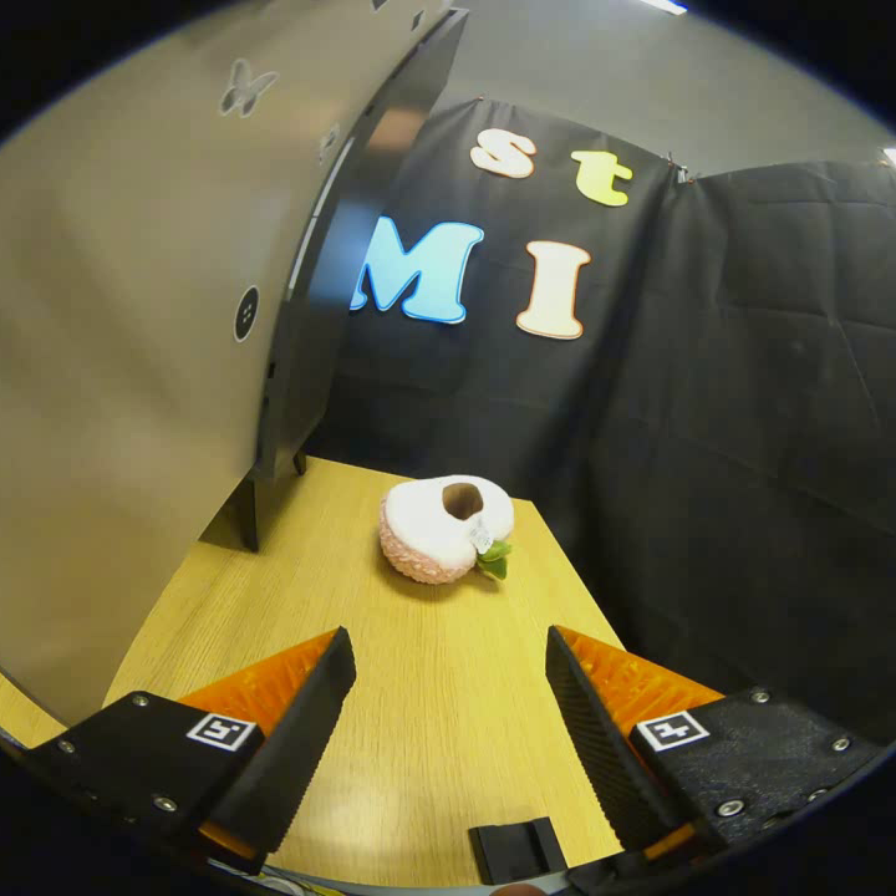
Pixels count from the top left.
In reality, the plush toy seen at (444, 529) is 16.7 centimetres wide.
